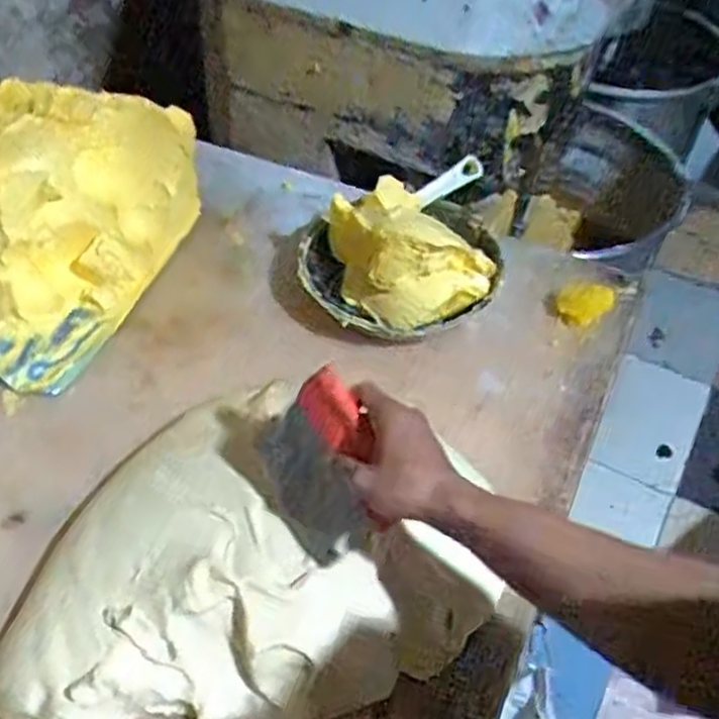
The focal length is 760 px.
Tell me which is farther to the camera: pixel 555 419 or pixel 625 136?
pixel 625 136

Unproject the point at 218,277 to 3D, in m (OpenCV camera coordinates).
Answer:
(-0.183, -0.107, 0.991)

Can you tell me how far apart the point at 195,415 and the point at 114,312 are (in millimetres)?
239

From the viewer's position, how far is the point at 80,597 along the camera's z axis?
2.178 feet

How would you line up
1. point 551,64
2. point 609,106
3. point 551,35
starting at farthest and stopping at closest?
point 609,106, point 551,64, point 551,35

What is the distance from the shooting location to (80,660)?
0.622 meters

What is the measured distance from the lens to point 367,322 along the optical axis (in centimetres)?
90.0

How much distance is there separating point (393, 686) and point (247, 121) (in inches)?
43.06

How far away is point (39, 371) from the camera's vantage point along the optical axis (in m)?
0.893

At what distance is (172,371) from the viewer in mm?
900

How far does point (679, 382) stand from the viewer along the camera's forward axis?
2.139 meters

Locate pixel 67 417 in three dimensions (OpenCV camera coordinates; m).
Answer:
(-0.326, 0.065, 0.850)

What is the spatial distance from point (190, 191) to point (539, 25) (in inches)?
21.21

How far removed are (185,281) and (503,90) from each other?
526 mm

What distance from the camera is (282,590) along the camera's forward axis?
0.632m

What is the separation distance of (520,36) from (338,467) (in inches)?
32.36

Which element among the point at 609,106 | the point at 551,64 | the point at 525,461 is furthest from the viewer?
the point at 609,106

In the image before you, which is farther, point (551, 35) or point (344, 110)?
point (344, 110)

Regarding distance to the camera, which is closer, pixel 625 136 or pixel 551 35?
pixel 551 35

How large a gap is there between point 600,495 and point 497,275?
1049 millimetres

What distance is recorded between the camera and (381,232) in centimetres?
86.6

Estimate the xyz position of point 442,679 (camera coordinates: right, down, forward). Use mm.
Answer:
(71, 271, 647)

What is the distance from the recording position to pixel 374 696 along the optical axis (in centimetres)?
62.6
